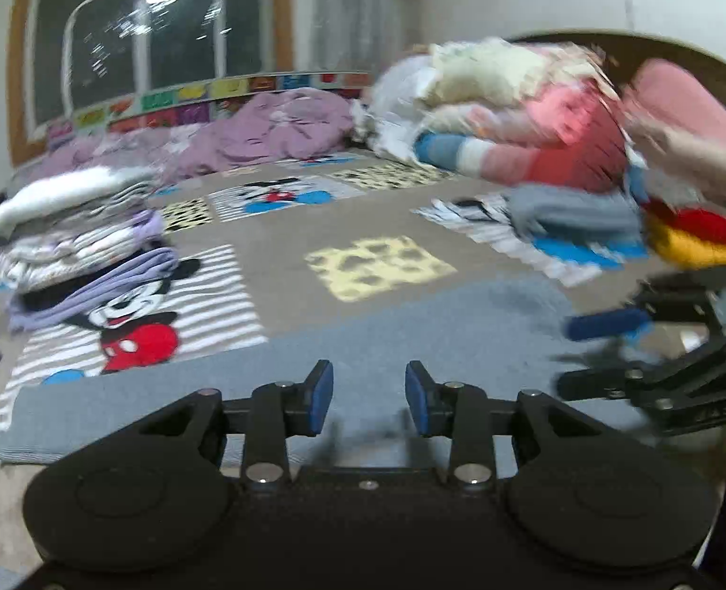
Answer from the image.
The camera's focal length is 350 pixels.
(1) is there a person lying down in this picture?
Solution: no, nobody's there
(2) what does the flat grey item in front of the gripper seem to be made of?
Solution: soft knitted fabric
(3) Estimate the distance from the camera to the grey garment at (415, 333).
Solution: That's 281 millimetres.
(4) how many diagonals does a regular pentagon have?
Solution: a regular pentagon has five diagonals.
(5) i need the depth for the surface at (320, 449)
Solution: Approximately 184 millimetres.
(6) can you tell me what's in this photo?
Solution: a black gripper with blue-tipped fingers faces a bed with a cartoon mouse cover, a grey garment laid flat, folded clothes on the left and heaps of bedding at the back.
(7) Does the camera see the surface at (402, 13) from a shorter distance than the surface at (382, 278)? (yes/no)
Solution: No
